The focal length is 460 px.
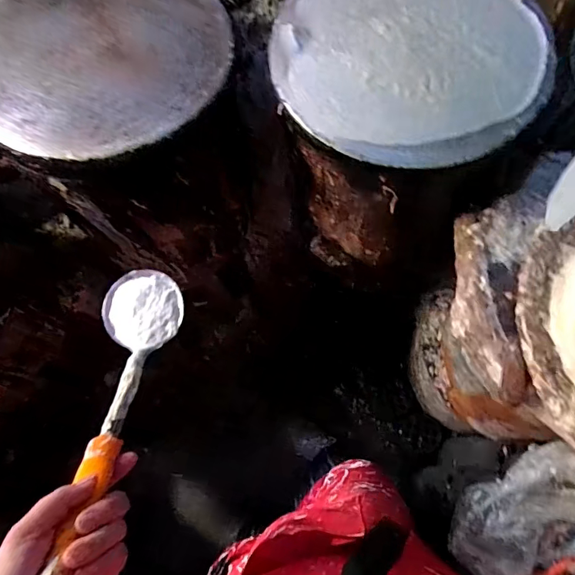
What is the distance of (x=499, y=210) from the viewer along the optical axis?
0.671 meters

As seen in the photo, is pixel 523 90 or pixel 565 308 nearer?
pixel 565 308

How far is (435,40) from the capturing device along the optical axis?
636mm

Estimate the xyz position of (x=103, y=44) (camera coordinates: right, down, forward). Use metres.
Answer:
(-0.263, -0.346, 0.709)

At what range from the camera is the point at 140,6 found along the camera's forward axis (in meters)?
0.732

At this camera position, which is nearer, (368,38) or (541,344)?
(541,344)

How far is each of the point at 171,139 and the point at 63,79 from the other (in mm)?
183

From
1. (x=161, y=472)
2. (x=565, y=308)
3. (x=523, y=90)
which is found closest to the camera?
(x=565, y=308)

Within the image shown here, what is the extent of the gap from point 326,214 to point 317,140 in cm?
20.2

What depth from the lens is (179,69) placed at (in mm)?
681

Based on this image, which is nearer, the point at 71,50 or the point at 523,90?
the point at 523,90

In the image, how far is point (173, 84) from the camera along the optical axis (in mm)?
669

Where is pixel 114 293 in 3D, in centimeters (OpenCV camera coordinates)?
(-20.9, 0.9, 57.6)

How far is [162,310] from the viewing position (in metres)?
0.558

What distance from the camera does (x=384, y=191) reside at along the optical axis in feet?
2.175

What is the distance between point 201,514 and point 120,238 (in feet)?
2.975

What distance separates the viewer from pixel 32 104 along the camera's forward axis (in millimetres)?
675

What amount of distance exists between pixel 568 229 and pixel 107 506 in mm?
608

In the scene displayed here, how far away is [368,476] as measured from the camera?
0.644 meters

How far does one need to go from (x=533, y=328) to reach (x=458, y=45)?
382 mm

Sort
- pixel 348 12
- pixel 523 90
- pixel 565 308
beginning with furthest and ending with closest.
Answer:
pixel 348 12
pixel 523 90
pixel 565 308

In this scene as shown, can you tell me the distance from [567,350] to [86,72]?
2.390 ft

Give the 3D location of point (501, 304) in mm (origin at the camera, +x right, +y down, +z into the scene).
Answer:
(287, 24, 608)
